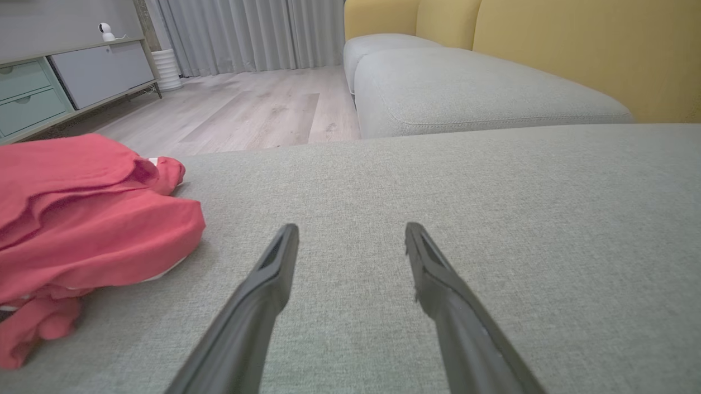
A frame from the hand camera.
nearer of the garment seen at [77, 220] and the low cabinet seen at [60, 86]: garment
camera-to-spot at pixel [117, 263] distance (millimetres): 149
estimated 3D distance, the garment seen at [77, 220] to the low cabinet seen at [60, 86] (millimetres): 2171
distance to the spot at pixel [186, 65] minus distance to the spot at pixel [210, 86] (millimetres): 575
the spot at pixel [378, 100] depth estimate (millimetres): 750
